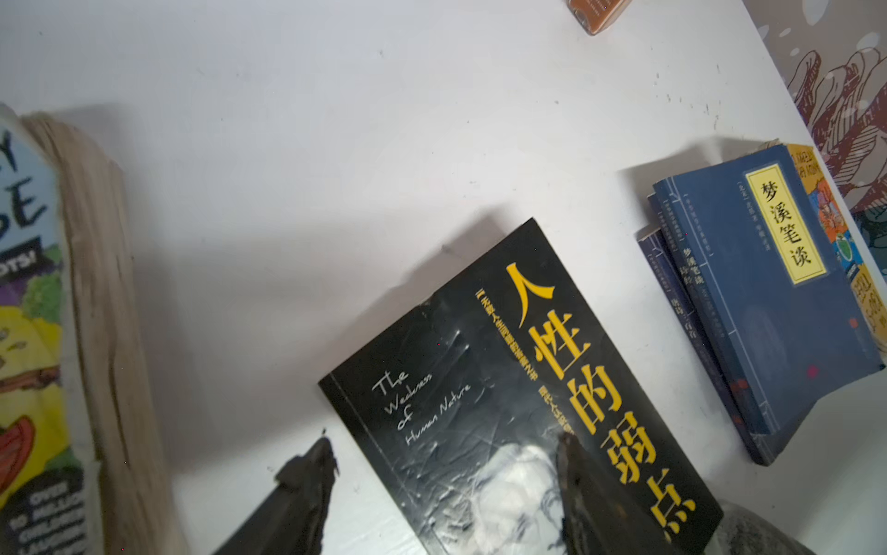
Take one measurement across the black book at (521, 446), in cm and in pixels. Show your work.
Physical span ≈ 14.7 cm
Edge pixels: (408, 520), (632, 375)
Apparent span = √((632 - 408)² + (520 - 375)²) = 267 px
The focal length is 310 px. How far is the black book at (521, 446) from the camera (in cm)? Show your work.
Depth = focal length · physical span / apparent span = 310 · 14.7 / 267 = 17.1 cm
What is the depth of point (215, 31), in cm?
18.4
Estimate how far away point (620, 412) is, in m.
0.183
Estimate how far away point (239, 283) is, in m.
0.158
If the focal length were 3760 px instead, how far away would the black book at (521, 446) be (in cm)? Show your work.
Depth = focal length · physical span / apparent span = 3760 · 14.7 / 267 = 207.0 cm
